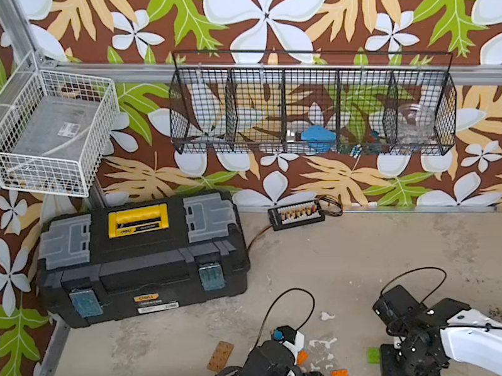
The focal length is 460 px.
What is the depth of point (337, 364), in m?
0.96
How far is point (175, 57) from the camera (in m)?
0.93
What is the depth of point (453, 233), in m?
1.18
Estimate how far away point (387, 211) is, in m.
1.26
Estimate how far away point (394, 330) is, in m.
0.75
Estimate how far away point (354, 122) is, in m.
1.01
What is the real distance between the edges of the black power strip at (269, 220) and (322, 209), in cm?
14.3
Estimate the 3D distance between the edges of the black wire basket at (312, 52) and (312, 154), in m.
0.21
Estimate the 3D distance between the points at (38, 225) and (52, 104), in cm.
25.2
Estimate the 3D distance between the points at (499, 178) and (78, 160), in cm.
98.9
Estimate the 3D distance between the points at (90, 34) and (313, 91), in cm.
45.3
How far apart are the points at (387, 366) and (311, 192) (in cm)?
57.8
